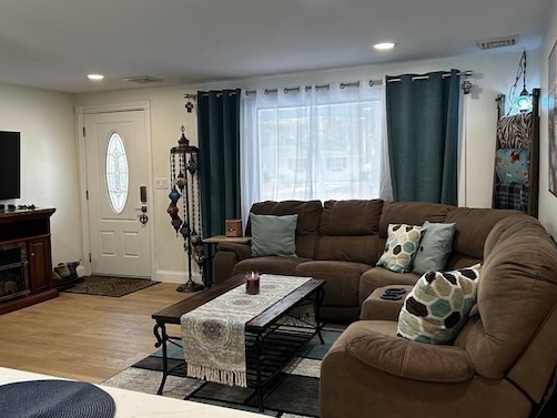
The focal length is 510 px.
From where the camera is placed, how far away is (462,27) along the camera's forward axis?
3633mm

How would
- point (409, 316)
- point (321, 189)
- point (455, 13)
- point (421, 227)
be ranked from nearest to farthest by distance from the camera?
point (409, 316)
point (455, 13)
point (421, 227)
point (321, 189)

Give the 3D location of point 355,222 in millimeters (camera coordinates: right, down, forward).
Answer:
(721, 123, 4776)

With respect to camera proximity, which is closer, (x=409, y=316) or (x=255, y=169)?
(x=409, y=316)

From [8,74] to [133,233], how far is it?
7.50 feet

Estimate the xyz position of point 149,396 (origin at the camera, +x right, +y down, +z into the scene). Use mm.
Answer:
(-263, 381, 1028)

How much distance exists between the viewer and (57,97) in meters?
6.04

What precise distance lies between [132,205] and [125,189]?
223 mm

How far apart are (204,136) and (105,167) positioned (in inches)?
59.7

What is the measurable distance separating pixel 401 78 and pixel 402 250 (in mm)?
1678

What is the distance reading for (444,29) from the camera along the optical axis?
3.67m

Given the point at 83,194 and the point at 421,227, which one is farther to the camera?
the point at 83,194

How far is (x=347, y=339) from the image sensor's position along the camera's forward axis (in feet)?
7.48

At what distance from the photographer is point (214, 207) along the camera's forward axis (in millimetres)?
5613

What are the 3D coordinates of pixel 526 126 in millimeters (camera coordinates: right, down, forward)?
(1894, -629, 3925)

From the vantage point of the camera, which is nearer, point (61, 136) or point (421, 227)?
point (421, 227)

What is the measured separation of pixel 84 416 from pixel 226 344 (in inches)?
75.1

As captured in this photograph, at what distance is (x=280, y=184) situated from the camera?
17.8 ft

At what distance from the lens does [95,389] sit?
1045 millimetres

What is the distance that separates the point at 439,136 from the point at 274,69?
1721 millimetres

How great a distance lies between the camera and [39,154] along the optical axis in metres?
5.80

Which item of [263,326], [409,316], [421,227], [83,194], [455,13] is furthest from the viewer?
[83,194]

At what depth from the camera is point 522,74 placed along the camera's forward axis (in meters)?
4.50
